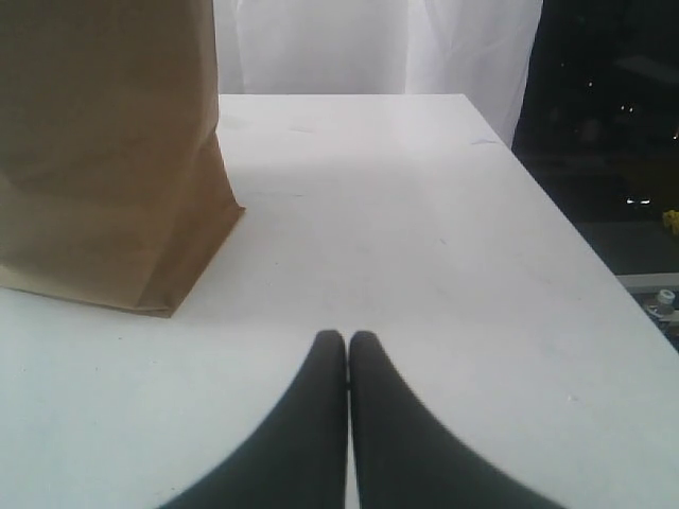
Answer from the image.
the table located at x=424, y=234-the point at x=584, y=415 closer to camera	the point at x=584, y=415
measured depth of the bag located at x=105, y=150	275 millimeters
nearest pick (the point at x=290, y=346, the point at x=656, y=64)	the point at x=290, y=346
